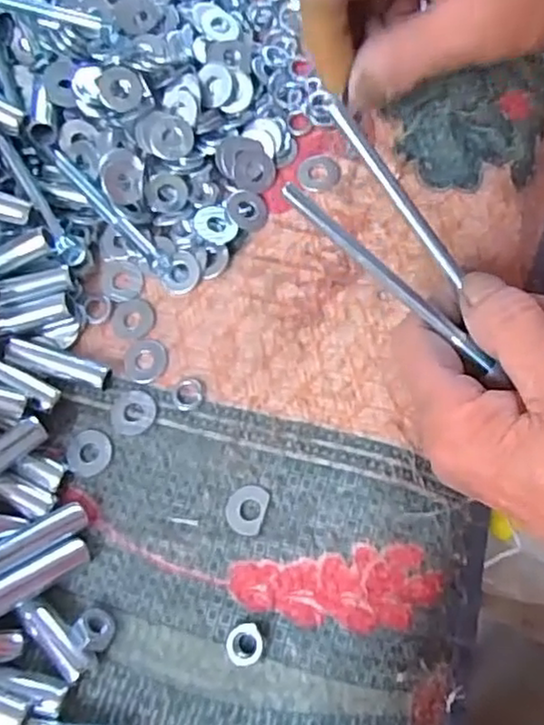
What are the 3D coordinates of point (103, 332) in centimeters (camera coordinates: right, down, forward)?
(-7.2, -1.3, 29.0)

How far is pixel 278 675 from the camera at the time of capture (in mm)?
233

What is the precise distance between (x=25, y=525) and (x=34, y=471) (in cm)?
2.1

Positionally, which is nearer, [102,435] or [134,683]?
[134,683]

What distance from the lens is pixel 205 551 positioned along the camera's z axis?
0.252 meters

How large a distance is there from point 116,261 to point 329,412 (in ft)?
0.380

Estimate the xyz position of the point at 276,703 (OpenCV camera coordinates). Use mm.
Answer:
(2, 116, 229)

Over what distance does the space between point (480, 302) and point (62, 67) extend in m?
0.209

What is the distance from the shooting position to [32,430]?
0.849ft

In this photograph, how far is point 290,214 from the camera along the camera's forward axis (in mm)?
296

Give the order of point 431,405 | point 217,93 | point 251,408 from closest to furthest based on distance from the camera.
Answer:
point 431,405 < point 251,408 < point 217,93

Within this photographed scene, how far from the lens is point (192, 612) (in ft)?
0.807

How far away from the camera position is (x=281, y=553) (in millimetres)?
246

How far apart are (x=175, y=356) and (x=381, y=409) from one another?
0.088 m

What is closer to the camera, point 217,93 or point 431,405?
point 431,405

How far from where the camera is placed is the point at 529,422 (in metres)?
0.206

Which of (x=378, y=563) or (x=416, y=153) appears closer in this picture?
(x=378, y=563)

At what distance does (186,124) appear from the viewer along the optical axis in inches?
11.56

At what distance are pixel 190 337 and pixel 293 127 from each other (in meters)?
0.110

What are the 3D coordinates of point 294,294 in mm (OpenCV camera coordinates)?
(10, -29, 282)

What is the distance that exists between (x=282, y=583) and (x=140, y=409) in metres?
0.090

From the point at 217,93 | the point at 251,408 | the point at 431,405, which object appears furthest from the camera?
the point at 217,93

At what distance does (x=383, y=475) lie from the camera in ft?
0.815
